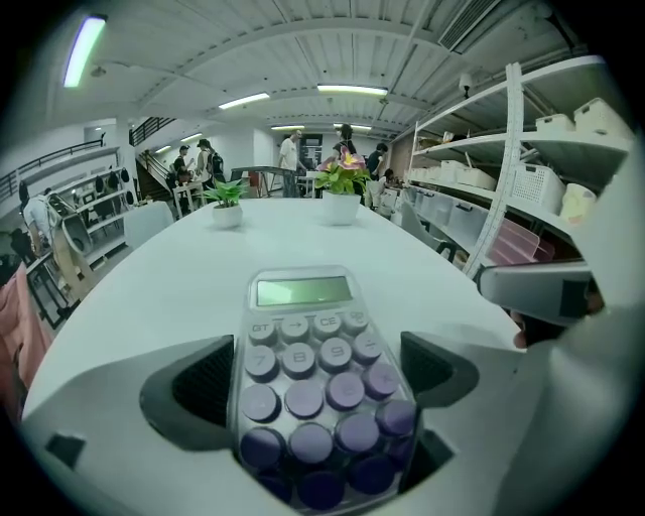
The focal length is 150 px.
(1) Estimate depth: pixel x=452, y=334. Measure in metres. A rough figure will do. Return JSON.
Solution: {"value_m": 0.11}
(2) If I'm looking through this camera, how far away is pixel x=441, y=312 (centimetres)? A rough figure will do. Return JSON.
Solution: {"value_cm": 14}
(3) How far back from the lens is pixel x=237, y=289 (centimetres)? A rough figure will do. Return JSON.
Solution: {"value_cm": 15}
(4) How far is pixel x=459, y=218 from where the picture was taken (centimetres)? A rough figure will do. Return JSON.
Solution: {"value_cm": 101}
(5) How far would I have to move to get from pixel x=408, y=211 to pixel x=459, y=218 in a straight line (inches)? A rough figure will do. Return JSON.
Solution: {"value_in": 23}
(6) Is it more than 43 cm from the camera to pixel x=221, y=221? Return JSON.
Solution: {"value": false}
